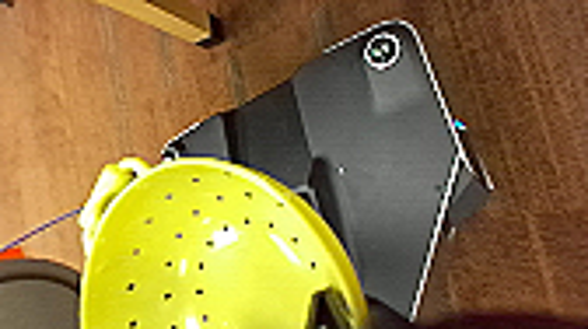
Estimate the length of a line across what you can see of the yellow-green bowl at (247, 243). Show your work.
Physical size ≈ 11.8 cm
Opposite edges: (85, 243), (337, 243)
Size in pixels = 337 − 85 = 252 px
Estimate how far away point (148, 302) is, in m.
0.16
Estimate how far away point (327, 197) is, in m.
0.52
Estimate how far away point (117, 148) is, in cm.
133.7
